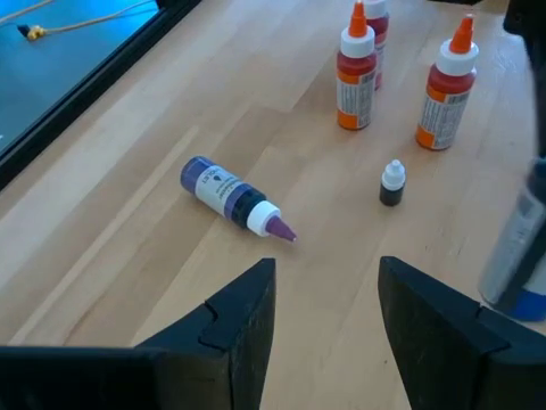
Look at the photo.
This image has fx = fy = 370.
**delta depth the purple bottle at column 229, row 198 vs the surface at column 469, row 347? No need to be exact.**
25 cm.

**What depth does the camera see the surface at column 387, row 84 at? No need to be exact.**
40 cm.

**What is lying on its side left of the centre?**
It is a purple bottle with a white collar and a pointed purple tip.

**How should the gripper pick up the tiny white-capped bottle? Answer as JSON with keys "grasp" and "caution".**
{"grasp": "close the jaws gently around its sides", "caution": "keep it upright and avoid tipping it over"}

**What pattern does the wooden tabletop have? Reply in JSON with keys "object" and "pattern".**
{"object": "wooden tabletop", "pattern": "wood grain in joined light and darker strips"}

**State how much farther from the camera the surface at column 0, row 43 is than the surface at column 101, row 253. No need to be exact.**
213 cm.

**Now determine: the surface at column 229, row 312 or the tiny black-bodied dropper at column 391, row 181, which is farther from the camera?**
The tiny black-bodied dropper at column 391, row 181.

